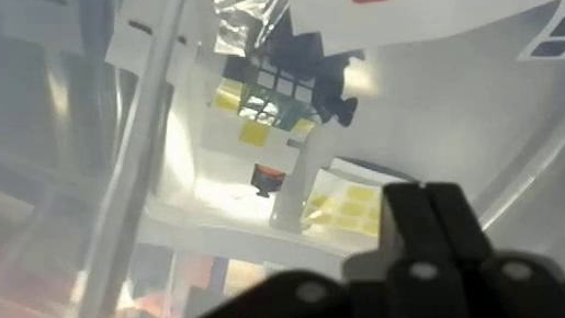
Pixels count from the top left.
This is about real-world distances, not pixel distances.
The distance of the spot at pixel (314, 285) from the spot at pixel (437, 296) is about 1.9 cm.
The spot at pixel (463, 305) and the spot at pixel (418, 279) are 1.0 cm apart.
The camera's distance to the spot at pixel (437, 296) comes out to 12.1 cm.
